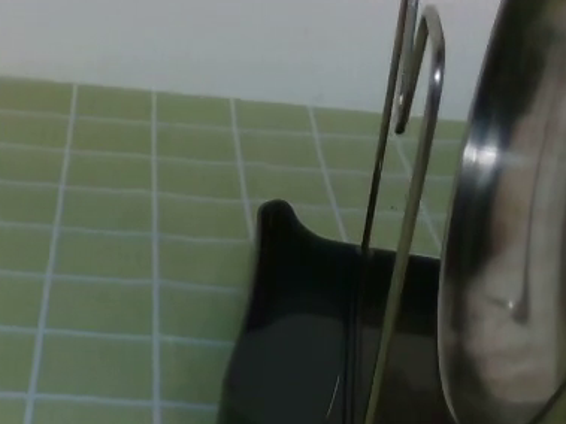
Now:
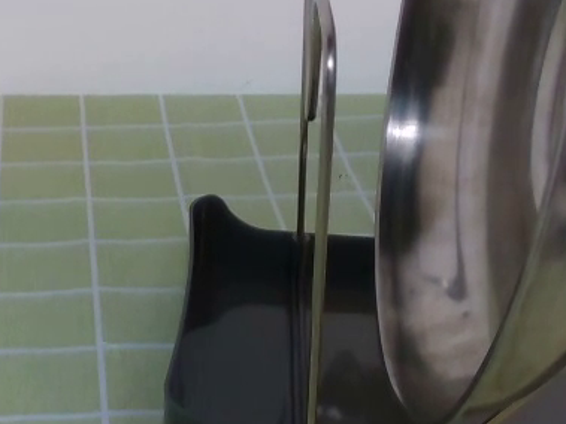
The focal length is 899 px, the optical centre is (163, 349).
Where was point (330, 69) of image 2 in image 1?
[436, 82]
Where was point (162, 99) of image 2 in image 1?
[233, 103]
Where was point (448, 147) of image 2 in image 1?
[526, 176]
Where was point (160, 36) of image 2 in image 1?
[240, 40]
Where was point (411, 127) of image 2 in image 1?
[489, 152]
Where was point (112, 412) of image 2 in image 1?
[164, 403]
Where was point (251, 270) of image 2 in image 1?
[311, 280]
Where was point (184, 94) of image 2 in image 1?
[256, 101]
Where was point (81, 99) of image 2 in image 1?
[154, 95]
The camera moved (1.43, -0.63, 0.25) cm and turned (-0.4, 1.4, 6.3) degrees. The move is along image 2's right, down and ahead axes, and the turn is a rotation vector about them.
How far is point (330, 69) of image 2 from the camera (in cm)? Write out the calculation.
In image 1: (436, 82)
Lens distortion: small
With the camera's turn undone = (436, 82) rotated by (0.4, -1.4, -6.3) degrees = (382, 50)
Shift in x = 382 - 330 = 52 px
Pixels from centre = 382 - 163 = 219 px
Depth = (focal length * move right - pixels from centre * move ahead) / shift = (899 * 1.43 - 219 * 0.25) / 52 = (1285.57 - 54.75) / 52 = 1230.82 / 52 = 23.7 cm
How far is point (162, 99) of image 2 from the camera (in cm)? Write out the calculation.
In image 1: (233, 103)
Lens distortion: small
With the camera's turn undone = (233, 103) rotated by (0.4, -1.4, -6.3) degrees = (183, 92)
Shift in x = 183 - 162 = 21 px
Pixels from centre = 183 - 163 = 20 px
Depth = (focal length * move right - pixels from centre * move ahead) / shift = (899 * 1.43 - 20 * 0.25) / 21 = (1285.57 - 5) / 21 = 1280.57 / 21 = 61.0 cm
